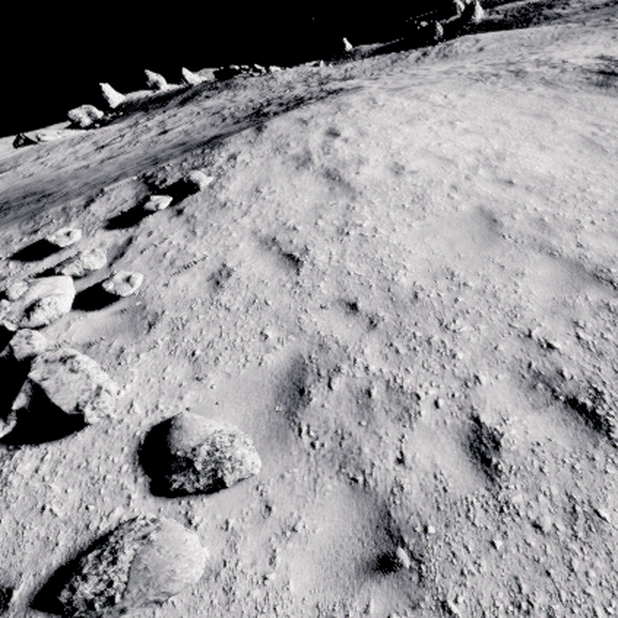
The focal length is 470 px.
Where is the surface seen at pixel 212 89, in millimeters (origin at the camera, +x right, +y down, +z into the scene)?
(-7622, -17712, 37655)

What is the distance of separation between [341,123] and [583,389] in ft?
28.6

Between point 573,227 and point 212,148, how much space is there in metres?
7.83

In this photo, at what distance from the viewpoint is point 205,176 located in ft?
29.3

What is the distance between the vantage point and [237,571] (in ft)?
12.9

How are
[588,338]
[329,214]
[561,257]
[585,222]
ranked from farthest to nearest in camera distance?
[329,214], [585,222], [561,257], [588,338]

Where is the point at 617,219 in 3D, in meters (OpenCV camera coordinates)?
(4.62, -1.34, 6.45)

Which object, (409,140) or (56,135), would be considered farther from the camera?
(56,135)

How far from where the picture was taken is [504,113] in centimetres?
1135

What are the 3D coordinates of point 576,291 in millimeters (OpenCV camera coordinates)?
(3321, -220, 5455)

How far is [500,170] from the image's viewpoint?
8.17 meters

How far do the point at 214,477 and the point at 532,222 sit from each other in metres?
5.58

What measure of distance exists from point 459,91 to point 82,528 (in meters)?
14.6

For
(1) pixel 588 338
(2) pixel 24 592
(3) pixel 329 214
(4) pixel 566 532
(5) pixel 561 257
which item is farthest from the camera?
(3) pixel 329 214

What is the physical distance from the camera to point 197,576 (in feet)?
12.7

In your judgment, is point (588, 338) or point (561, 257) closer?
point (588, 338)

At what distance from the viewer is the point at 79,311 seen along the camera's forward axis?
6.82 m

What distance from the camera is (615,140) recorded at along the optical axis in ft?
29.0

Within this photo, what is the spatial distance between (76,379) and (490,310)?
15.3ft

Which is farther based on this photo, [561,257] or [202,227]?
[202,227]

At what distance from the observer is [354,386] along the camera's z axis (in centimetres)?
502

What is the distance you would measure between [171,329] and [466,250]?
13.5 feet

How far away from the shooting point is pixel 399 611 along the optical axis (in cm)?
349
